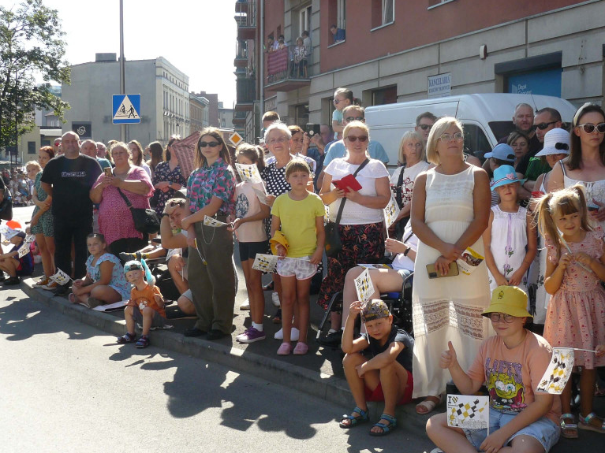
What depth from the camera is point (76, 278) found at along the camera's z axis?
11.8m

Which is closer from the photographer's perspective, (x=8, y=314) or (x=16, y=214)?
(x=8, y=314)

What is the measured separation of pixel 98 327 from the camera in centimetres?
968

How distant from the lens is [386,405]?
553cm

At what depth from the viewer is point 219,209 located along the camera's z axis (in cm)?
818

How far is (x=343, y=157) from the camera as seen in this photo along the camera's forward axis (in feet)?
25.2

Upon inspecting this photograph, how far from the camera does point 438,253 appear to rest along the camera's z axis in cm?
568

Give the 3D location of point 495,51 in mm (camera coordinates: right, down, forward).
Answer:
(3912, -3544, 15421)

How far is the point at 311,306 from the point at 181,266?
1714mm

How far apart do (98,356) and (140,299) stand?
3.09 ft

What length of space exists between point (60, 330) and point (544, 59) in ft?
31.6

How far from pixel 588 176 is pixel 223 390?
3.54m

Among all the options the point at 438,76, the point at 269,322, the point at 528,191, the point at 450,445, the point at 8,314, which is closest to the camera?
the point at 450,445

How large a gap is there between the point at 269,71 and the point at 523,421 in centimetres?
2491

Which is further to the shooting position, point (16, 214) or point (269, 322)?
point (16, 214)

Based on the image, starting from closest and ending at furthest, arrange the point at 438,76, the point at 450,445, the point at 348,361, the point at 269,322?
the point at 450,445 → the point at 348,361 → the point at 269,322 → the point at 438,76

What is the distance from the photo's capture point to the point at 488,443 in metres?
4.48

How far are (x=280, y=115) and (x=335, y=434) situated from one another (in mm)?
25081

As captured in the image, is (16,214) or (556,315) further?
(16,214)

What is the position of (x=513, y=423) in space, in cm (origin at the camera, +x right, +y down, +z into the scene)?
(126, 118, 449)

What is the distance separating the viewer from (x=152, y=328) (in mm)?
8851

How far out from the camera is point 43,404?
6.25 m

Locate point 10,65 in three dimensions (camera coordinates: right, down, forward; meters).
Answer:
(-17.99, -9.92, 48.50)
